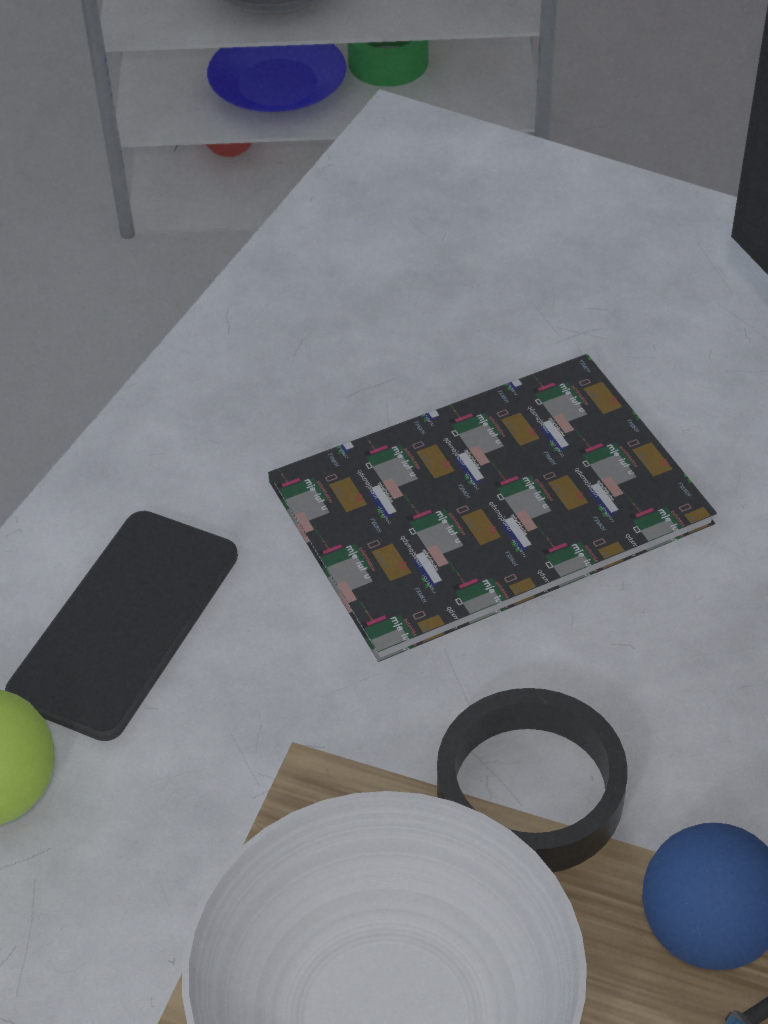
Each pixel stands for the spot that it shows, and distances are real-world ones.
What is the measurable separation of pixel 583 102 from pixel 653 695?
1.781m

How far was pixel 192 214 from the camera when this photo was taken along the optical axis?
244.7cm

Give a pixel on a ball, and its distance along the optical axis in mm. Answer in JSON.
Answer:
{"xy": [709, 896], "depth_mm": 810}

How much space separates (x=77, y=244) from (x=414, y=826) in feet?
5.546

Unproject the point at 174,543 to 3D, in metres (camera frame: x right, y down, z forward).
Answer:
(-0.117, 0.018, 1.022)

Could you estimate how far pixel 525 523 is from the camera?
102.3 cm

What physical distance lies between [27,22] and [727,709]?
211.9cm

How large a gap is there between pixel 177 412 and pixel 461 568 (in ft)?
0.701

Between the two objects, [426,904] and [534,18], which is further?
[534,18]

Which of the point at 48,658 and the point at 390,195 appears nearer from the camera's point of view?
the point at 48,658

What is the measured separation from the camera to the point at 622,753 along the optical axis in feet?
2.969

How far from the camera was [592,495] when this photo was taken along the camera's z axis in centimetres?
103.6

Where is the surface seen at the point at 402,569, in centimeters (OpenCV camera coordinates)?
(1.0, 3.2, 100.4)

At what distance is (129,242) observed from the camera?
2420 mm

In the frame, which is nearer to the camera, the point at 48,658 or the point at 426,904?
the point at 426,904

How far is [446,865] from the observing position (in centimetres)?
86.3

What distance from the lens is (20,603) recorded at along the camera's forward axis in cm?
100.7

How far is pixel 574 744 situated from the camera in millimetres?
938
